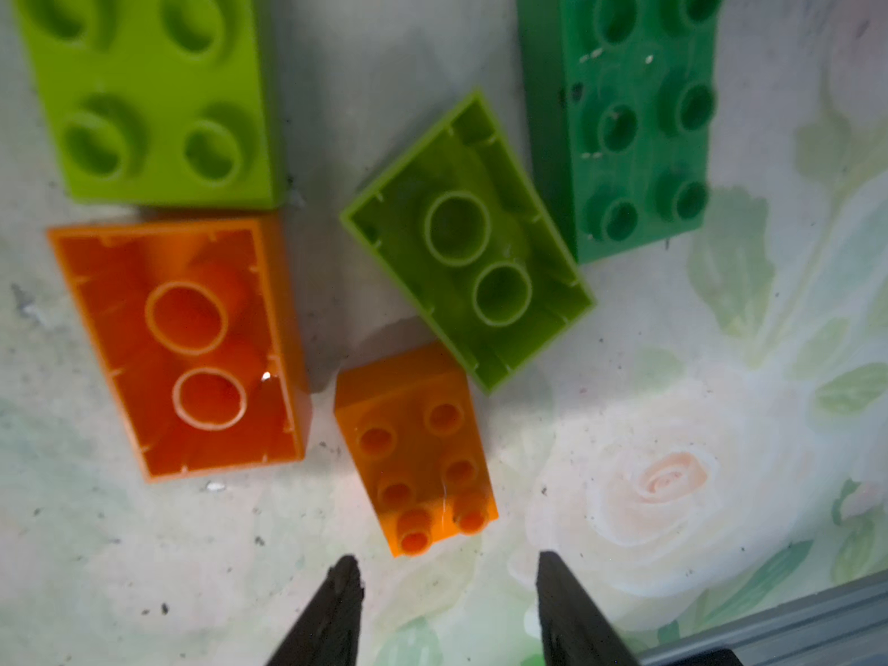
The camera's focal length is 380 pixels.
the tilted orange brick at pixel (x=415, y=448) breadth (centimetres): 3
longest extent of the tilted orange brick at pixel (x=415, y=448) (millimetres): 49
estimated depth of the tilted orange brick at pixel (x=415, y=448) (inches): 4
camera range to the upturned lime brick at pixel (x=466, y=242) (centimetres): 8
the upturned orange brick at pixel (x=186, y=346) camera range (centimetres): 7
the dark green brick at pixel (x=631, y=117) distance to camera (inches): 3
